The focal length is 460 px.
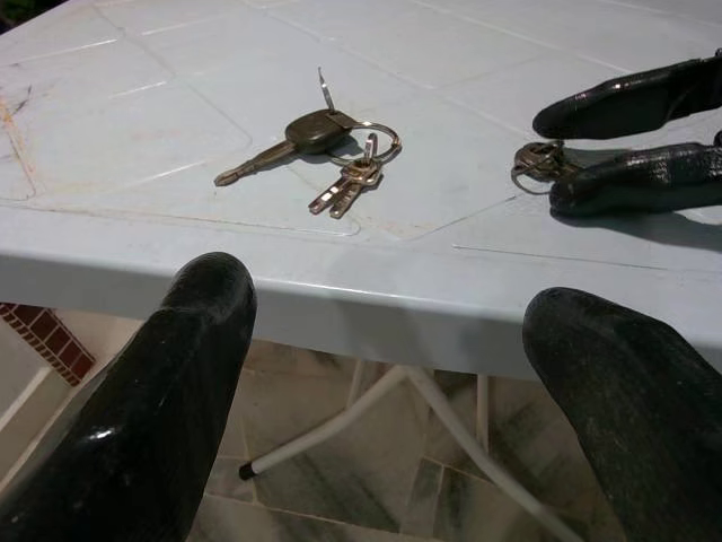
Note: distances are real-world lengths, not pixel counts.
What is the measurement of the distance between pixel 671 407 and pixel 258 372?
3.042 ft

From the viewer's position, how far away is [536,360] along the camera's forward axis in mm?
100

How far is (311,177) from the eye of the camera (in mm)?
235

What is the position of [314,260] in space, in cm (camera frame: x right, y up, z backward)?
(-2.1, 0.5, -19.6)

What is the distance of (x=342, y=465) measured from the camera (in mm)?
841

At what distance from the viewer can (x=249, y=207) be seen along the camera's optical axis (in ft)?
0.729

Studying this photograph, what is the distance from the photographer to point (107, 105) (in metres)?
0.304

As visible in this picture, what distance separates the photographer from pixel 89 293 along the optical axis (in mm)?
209

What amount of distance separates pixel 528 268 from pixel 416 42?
24.8 cm

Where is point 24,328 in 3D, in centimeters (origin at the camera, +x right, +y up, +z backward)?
(-62.3, -10.1, -83.4)

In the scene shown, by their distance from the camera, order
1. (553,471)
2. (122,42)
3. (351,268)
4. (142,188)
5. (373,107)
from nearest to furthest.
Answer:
1. (351,268)
2. (142,188)
3. (373,107)
4. (122,42)
5. (553,471)

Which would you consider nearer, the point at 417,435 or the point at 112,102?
the point at 112,102

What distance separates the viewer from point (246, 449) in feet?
2.809

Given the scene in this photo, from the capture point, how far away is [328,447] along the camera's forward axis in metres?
0.856

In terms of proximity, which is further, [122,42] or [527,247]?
[122,42]

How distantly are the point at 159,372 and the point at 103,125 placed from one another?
0.283 m

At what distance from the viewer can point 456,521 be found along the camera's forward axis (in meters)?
0.794

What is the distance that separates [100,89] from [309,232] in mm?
228

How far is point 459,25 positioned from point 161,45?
24.8cm

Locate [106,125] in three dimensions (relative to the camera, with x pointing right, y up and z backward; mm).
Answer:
(-161, 92, -285)

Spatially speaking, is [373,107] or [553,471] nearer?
[373,107]

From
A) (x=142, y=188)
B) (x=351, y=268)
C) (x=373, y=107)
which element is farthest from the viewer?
(x=373, y=107)

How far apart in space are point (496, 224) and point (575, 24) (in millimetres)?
276
